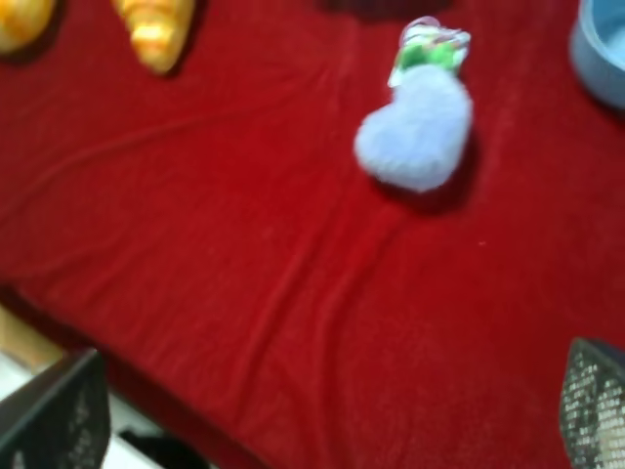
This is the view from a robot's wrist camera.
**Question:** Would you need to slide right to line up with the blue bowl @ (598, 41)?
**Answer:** Yes.

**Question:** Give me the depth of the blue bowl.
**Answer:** 0.420 metres.

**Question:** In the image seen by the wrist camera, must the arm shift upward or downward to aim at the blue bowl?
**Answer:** Up.

